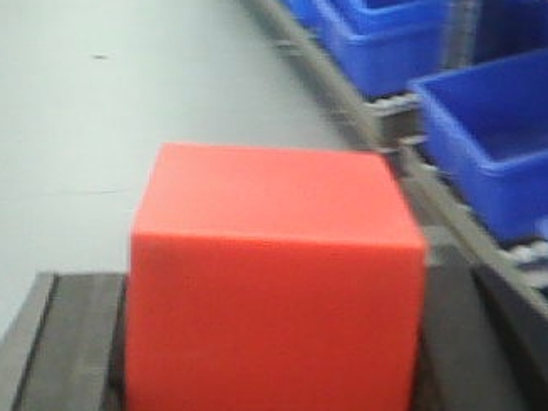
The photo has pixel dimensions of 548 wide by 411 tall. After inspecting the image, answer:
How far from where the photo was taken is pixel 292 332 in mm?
111

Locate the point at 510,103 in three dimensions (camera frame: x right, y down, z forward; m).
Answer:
(0.466, -0.203, 1.640)

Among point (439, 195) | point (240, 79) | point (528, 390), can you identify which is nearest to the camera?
point (528, 390)

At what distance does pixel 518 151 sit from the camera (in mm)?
1595

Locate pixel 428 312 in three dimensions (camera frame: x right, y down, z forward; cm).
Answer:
(2.1, 1.4, 11.5)

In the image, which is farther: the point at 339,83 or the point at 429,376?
the point at 339,83

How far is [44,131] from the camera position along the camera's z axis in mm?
2100

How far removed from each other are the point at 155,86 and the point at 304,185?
227.3cm

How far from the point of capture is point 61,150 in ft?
6.641

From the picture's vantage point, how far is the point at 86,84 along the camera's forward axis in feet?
7.621

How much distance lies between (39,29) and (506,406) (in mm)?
2751

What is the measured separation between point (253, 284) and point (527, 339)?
0.033 meters

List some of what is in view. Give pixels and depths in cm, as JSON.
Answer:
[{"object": "bright red block", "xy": [274, 314], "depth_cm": 10.9}]

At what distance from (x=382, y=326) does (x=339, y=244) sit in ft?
0.044

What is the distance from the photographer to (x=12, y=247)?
1.700 m

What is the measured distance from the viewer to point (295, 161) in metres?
0.122

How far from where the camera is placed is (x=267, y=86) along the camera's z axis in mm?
2354

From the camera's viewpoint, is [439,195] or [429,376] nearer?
[429,376]
